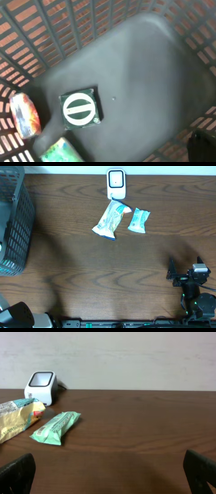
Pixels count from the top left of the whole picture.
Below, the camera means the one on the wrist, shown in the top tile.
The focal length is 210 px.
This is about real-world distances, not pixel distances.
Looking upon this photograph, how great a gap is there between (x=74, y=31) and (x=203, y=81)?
267 millimetres

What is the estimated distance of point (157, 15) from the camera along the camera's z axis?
43.2cm

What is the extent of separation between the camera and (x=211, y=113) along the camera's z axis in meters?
0.365

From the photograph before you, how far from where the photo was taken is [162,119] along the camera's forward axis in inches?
15.57

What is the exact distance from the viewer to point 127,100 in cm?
39.9

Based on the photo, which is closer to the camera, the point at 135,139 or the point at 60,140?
the point at 60,140

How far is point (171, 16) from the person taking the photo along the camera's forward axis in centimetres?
41.2

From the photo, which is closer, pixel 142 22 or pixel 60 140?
pixel 60 140

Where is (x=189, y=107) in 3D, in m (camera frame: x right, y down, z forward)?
(0.151, 0.049, 0.403)

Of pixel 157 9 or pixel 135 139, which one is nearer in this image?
pixel 135 139

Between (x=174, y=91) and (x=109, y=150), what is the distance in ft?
0.548

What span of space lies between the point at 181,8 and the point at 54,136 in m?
0.332

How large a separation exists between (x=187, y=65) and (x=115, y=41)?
15.0 centimetres

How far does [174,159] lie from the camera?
0.306 meters

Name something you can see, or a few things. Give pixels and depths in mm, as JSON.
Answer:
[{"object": "box", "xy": [80, 110], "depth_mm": 361}]

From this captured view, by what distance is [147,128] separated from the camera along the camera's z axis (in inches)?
15.35

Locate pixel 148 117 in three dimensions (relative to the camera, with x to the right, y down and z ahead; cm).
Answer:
(7.4, 6.6, 39.5)

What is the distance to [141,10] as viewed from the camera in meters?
0.423
